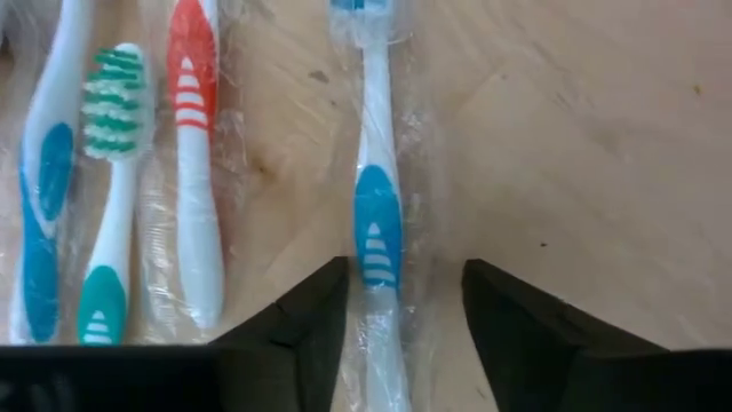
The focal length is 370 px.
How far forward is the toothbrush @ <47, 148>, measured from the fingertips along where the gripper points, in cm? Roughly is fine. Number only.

1

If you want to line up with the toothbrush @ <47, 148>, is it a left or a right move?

left

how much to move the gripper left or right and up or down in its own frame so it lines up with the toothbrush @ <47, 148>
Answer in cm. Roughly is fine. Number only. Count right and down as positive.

[-10, -3]

